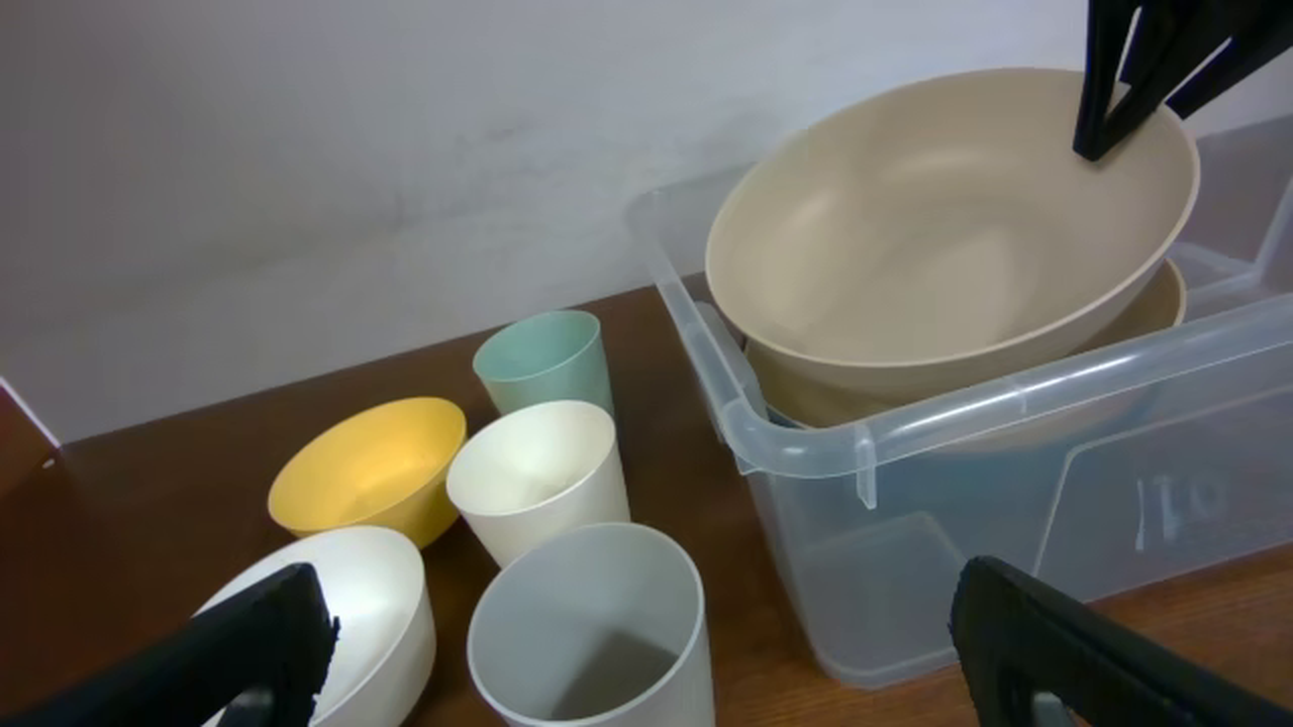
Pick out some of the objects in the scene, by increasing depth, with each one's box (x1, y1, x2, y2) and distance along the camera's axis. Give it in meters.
clear plastic storage bin: [628, 170, 1293, 689], 0.203 m
white cup: [467, 523, 713, 727], 0.251 m
white cup: [446, 400, 630, 567], 0.323 m
white bowl: [200, 527, 436, 727], 0.326 m
green cup: [473, 311, 614, 416], 0.399 m
yellow bowl: [269, 398, 467, 547], 0.437 m

